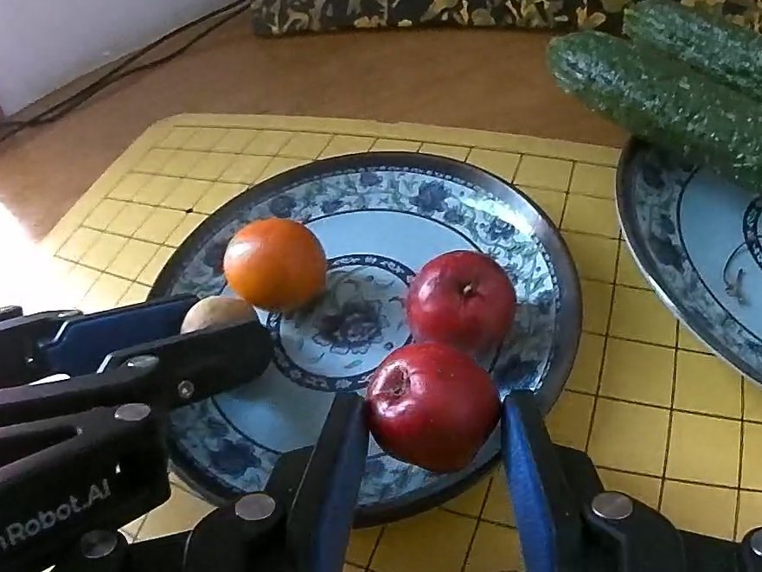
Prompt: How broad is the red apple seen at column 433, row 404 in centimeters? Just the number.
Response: 3

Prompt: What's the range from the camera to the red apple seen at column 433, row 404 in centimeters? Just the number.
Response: 11

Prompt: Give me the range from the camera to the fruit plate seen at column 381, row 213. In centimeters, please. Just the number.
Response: 21

